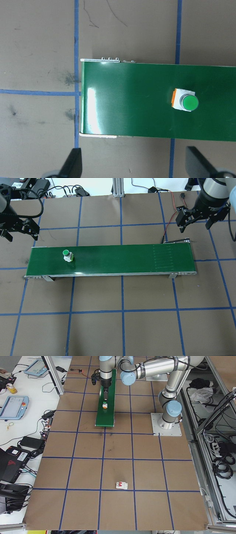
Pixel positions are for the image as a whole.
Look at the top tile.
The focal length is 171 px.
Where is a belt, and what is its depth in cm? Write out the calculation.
Pixel: (129, 100)
Edge pixels: (157, 137), (159, 63)
Span in pixels = sqrt((159 - 157)**2 + (137 - 63)**2) = 74 px
Real span ~ 15.0 cm
Distance = focal length * real span / span in pixels = 171 * 15.0 / 74 = 34.7 cm
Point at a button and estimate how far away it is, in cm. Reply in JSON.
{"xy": [184, 100], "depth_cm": 30.1}
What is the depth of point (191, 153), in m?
0.133
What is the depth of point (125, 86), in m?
0.349
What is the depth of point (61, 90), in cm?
42.8
